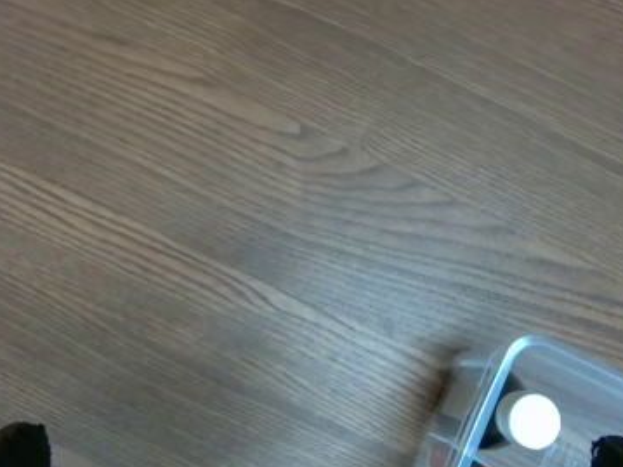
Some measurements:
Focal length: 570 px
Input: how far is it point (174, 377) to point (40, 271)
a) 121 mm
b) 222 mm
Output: a) 121 mm
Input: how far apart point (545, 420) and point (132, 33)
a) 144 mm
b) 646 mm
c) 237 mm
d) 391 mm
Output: d) 391 mm
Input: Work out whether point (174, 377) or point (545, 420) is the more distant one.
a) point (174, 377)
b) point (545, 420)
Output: a) point (174, 377)
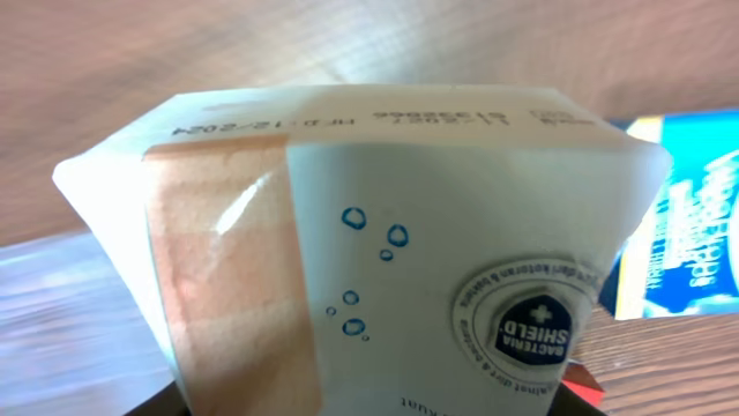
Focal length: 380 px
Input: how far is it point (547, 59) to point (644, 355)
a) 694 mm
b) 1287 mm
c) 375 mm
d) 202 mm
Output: d) 202 mm
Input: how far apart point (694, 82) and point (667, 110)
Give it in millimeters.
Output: 18 mm
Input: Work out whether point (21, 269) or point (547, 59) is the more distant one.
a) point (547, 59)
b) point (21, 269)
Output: b) point (21, 269)
